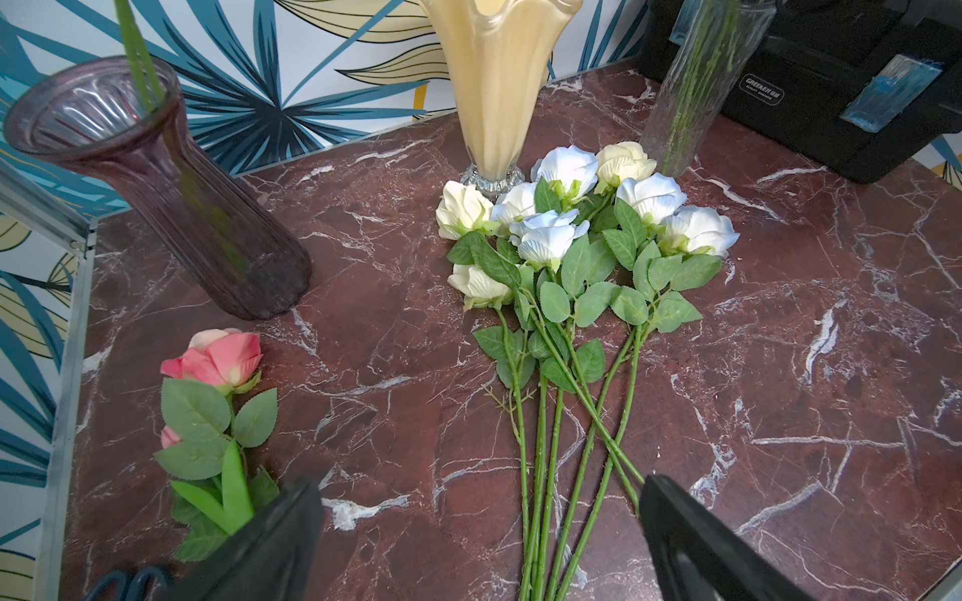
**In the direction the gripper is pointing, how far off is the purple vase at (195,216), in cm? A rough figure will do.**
20 cm

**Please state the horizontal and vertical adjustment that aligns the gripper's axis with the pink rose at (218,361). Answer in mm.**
241 mm left, then 100 mm down

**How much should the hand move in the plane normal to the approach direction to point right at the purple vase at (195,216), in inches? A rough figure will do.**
9 in left, then 1 in up

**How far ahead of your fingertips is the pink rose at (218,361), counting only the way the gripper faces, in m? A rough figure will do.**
0.19 m

